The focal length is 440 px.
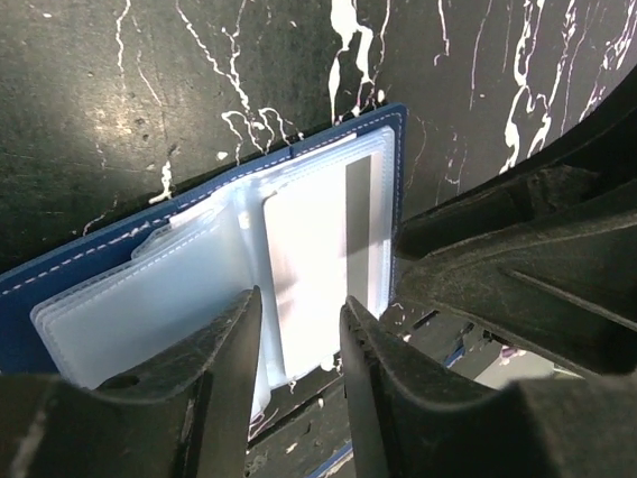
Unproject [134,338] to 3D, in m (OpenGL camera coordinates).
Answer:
(-0.052, -0.028, -0.121)

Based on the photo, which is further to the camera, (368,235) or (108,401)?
(368,235)

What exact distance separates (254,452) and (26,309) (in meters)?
0.146

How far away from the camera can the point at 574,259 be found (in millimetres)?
142

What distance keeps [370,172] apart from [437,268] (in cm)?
4.8

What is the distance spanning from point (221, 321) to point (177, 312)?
0.071 feet

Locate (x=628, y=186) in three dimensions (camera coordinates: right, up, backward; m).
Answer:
(0.090, 0.015, -0.129)

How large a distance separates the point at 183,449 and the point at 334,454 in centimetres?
24.9

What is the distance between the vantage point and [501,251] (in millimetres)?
144

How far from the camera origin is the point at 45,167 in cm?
9.9

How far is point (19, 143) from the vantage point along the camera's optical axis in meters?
0.094

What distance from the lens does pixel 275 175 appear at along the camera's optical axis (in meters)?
0.144

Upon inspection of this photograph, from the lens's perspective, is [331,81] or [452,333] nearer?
[331,81]

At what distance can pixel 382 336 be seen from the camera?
0.105 meters

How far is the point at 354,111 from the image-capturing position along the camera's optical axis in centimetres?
16.4

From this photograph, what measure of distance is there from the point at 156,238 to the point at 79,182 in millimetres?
25

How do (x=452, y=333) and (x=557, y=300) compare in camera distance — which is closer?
(x=557, y=300)

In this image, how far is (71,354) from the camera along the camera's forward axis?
110 millimetres

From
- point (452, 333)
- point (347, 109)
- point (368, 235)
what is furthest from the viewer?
point (452, 333)

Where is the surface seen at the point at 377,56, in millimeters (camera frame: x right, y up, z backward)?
(21, 66, -161)

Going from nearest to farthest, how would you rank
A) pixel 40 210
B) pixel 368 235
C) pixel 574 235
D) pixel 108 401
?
pixel 108 401, pixel 40 210, pixel 574 235, pixel 368 235

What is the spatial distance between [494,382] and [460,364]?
0.139 meters

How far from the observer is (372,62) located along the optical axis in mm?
160
